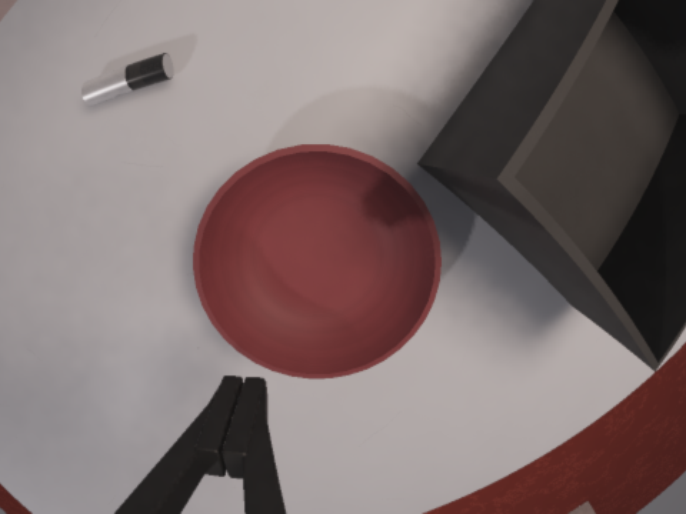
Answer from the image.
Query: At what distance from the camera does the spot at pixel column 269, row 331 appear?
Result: 171 mm
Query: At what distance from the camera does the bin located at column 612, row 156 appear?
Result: 163 mm
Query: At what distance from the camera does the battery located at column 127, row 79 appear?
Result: 127 mm
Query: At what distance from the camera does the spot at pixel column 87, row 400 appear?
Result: 199 mm
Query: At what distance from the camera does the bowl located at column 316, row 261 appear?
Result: 171 mm
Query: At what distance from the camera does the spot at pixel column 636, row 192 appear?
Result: 171 mm
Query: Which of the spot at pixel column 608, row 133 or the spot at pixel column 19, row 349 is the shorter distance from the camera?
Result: the spot at pixel column 608, row 133
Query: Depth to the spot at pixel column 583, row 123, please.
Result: 156 mm
